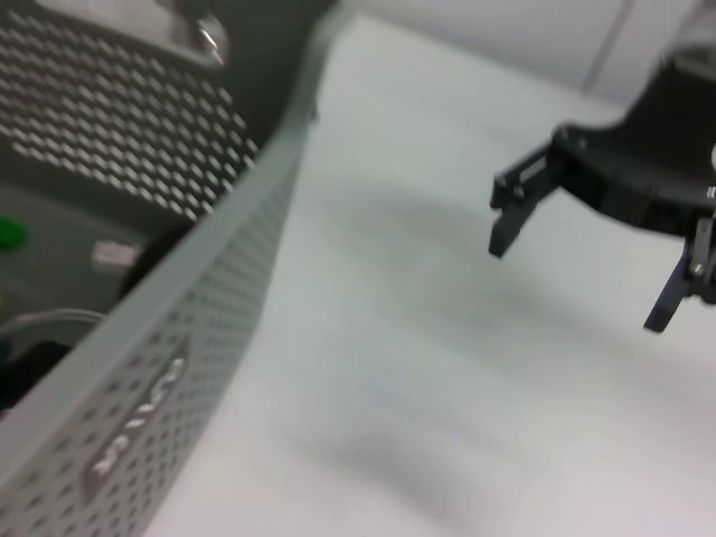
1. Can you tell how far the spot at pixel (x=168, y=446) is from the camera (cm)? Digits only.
26.2
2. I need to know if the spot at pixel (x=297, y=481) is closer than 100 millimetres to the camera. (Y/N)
N.
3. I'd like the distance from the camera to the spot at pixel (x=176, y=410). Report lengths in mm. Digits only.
253
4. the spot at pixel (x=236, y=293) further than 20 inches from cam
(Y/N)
N.
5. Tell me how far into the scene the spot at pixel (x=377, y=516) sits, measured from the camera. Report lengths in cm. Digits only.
32.1
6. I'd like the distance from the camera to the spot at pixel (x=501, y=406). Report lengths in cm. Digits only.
39.1
